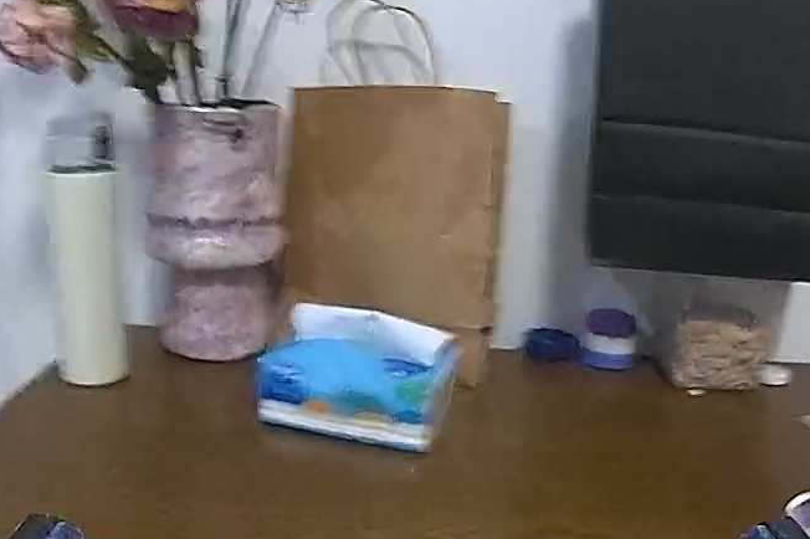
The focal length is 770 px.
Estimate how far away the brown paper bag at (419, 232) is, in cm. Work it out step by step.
True size ≈ 20.3 cm
Endpoints: (287, 221), (500, 239)
Size in pixels = √((500 - 287)² + (239 - 221)²) = 214 px
Depth = focal length × true size / size in pixels = 770 × 20.3 / 214 = 73.0 cm
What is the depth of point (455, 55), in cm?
71.4
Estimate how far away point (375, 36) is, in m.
0.71
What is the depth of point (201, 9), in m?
0.62
